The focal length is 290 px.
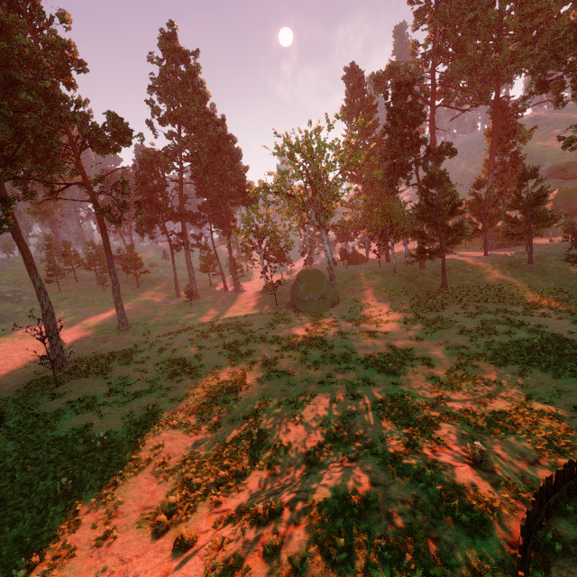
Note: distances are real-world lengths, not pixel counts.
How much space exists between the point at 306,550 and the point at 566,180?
268ft

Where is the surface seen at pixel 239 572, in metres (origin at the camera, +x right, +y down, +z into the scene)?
(-1.20, 6.96, 7.06)

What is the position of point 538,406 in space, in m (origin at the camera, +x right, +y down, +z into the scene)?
(12.04, 5.66, 13.88)

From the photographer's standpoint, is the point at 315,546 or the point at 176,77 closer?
the point at 315,546

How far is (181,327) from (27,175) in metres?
22.3

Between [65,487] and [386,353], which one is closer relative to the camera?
[65,487]

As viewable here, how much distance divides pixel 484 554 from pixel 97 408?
67.7 ft

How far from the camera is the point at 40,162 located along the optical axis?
28.4 m

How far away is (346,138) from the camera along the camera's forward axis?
39.8 metres

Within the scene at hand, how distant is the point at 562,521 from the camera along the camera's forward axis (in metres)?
8.44

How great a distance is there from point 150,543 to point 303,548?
18.0ft

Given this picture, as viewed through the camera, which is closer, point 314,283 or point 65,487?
point 65,487

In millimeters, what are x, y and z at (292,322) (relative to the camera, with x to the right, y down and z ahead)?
(454, 3783, 32281)

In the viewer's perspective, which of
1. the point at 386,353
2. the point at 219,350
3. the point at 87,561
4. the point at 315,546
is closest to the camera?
the point at 315,546

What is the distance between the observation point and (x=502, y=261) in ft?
122

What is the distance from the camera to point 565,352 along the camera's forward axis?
18.4 m

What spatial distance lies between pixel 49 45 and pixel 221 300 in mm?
36022

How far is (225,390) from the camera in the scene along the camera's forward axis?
18812 mm

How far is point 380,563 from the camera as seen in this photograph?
707 centimetres

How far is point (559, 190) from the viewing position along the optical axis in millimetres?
52906

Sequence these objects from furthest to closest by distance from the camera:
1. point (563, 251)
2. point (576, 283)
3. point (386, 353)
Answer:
point (563, 251)
point (576, 283)
point (386, 353)

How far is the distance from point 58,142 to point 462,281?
4499cm

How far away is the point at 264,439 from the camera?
548 inches
